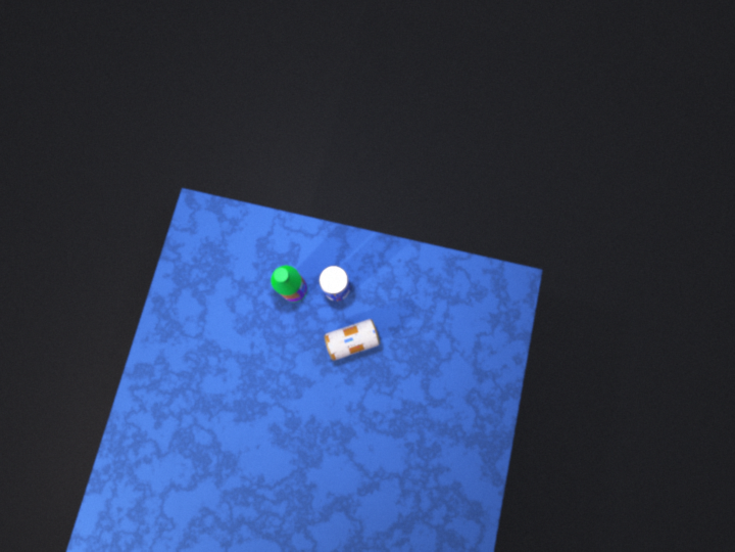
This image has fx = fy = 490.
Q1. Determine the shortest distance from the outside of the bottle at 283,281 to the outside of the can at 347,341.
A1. 10.7 centimeters

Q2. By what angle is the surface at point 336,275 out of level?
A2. 0°

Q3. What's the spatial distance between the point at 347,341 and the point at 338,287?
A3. 13.3 centimeters

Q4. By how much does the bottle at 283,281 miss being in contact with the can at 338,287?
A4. 4.0 centimeters

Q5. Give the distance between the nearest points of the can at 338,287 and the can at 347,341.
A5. 7.0 centimeters

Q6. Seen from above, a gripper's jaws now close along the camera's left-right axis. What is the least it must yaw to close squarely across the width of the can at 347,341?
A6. 72°

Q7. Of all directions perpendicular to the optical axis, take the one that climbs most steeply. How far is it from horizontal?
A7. 10°

